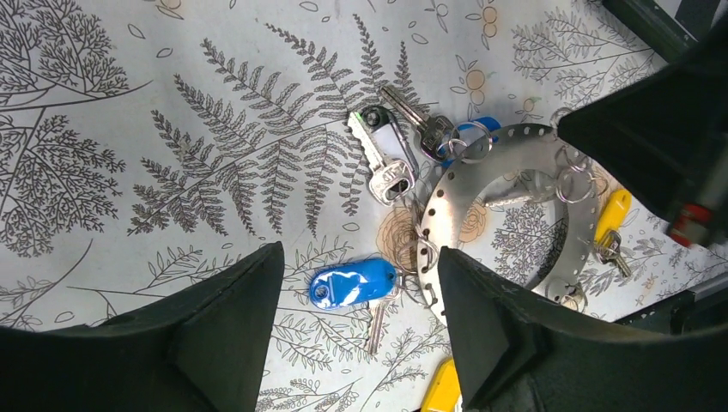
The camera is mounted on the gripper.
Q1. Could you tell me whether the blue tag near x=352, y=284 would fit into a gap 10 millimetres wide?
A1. No.

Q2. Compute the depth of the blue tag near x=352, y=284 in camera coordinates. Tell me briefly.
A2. Seen from the camera, the blue tag near x=352, y=284 lies at a depth of 198 millimetres.

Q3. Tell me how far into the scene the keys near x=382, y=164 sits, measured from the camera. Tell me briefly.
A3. From where the picture was taken, the keys near x=382, y=164 is about 195 millimetres away.

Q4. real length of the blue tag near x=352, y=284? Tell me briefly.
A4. The true length of the blue tag near x=352, y=284, not its pixel size, is 50 millimetres.

